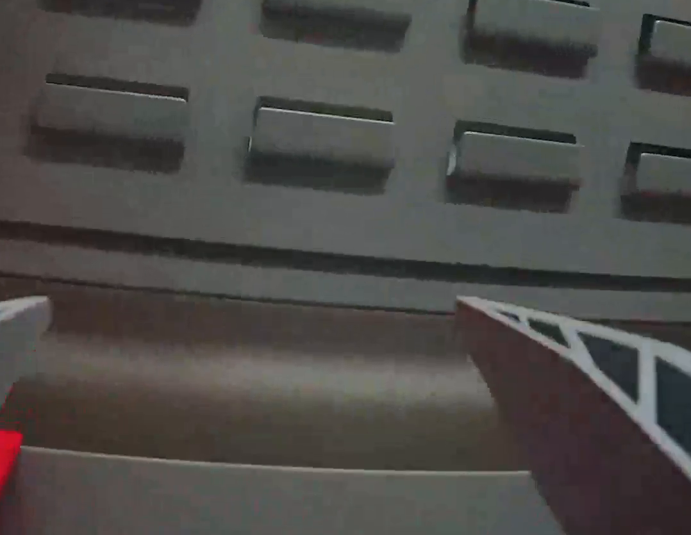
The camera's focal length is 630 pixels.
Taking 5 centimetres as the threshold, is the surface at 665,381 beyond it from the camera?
yes
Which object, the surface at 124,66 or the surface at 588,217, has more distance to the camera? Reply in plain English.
I think the surface at 588,217.
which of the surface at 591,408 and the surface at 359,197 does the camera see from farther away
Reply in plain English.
I'd go with the surface at 359,197.
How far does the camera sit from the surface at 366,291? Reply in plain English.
Roughly 23.9 centimetres from the viewpoint.
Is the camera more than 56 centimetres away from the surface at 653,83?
no
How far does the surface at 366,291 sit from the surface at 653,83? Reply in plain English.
Close to 13.8 centimetres.
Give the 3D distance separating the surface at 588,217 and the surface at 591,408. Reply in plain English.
I'd say 18.0 centimetres.
